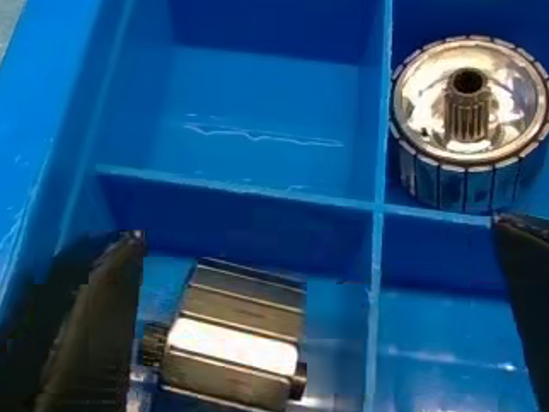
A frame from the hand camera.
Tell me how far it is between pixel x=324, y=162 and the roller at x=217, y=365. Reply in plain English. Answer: The estimated distance from the roller at x=217, y=365 to pixel x=324, y=162 is 6.3 cm.
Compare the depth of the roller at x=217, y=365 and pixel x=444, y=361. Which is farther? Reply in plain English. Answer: Comparing pixel x=444, y=361 and the roller at x=217, y=365, the more distant object is pixel x=444, y=361.
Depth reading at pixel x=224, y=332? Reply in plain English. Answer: As far as I can tell, pixel x=224, y=332 is 11.4 cm from the camera.
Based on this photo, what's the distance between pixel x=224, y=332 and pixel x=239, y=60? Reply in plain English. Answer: distance from pixel x=224, y=332 to pixel x=239, y=60 is roughly 7.9 cm
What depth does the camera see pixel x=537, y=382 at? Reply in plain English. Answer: Pixel x=537, y=382 appears at a camera distance of 9.6 cm.
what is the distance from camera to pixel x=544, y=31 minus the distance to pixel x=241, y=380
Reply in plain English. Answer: Pixel x=544, y=31 sits deeper in the scene than pixel x=241, y=380, by 3.8 cm.
